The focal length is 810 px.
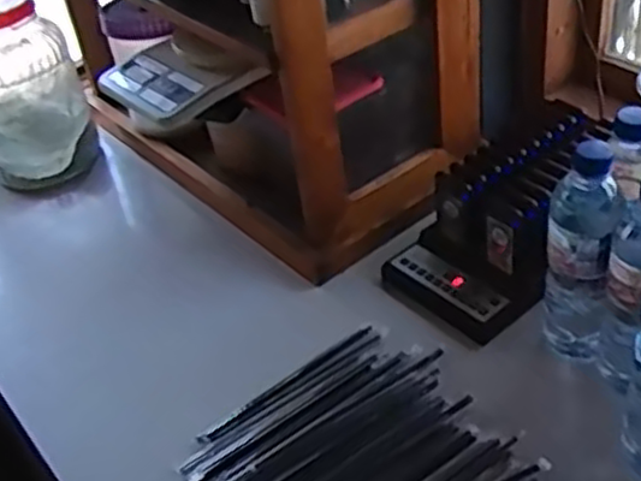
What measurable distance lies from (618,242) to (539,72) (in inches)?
17.18

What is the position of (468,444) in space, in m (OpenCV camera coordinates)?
(0.127, 0.173, 0.696)

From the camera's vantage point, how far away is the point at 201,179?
3.511ft

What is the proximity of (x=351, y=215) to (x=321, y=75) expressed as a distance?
0.18 meters

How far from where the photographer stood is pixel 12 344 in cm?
85.0

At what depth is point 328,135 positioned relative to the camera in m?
0.84

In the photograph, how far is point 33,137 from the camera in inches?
44.78

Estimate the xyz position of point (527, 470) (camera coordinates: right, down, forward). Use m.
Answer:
(0.168, 0.186, 0.658)

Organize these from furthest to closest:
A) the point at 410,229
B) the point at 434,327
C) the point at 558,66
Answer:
the point at 558,66 > the point at 410,229 > the point at 434,327

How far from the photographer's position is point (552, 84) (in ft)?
3.43

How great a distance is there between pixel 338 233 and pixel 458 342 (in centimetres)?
18.5

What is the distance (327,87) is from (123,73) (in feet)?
0.91

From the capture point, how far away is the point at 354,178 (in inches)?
36.76

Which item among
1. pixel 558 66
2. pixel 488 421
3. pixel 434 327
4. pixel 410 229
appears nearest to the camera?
pixel 488 421

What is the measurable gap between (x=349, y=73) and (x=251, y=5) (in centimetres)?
12.4

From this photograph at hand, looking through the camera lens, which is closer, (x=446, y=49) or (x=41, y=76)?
(x=446, y=49)

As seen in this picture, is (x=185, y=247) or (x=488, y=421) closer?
(x=488, y=421)

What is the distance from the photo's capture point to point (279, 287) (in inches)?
35.56

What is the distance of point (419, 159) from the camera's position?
3.089 ft

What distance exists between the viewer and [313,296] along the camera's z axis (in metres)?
0.88

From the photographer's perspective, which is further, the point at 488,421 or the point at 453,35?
the point at 453,35

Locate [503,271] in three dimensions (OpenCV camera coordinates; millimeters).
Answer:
(192, 31, 840)

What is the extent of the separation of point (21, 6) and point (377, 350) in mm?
583
